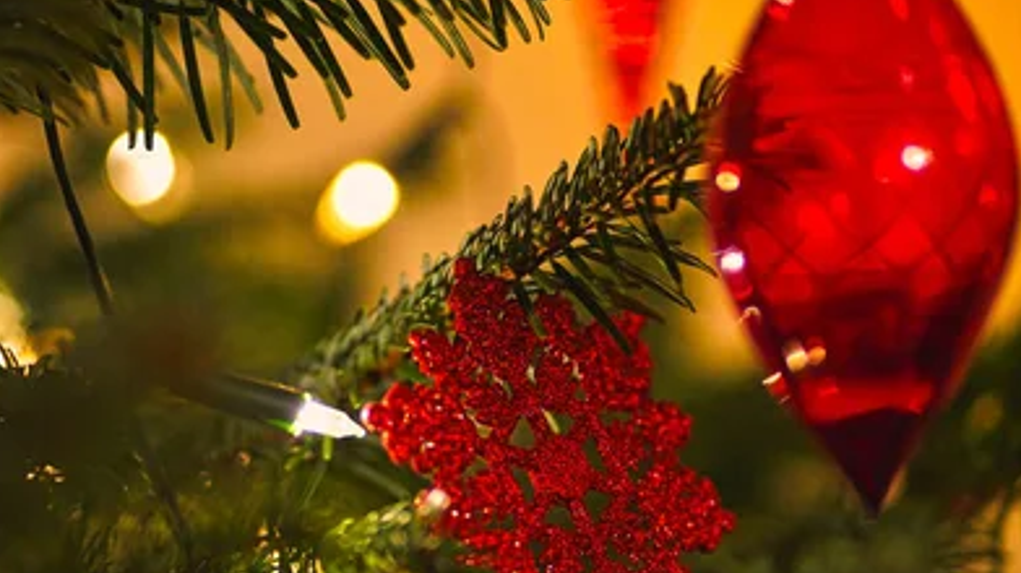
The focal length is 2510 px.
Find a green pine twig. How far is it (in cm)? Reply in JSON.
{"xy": [553, 243], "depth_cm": 49.9}
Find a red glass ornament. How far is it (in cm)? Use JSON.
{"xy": [866, 186], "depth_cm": 51.6}
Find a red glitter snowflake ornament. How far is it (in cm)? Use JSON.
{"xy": [553, 459], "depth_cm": 50.8}
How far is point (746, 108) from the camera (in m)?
0.51
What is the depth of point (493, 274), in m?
0.51
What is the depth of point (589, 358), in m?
0.51
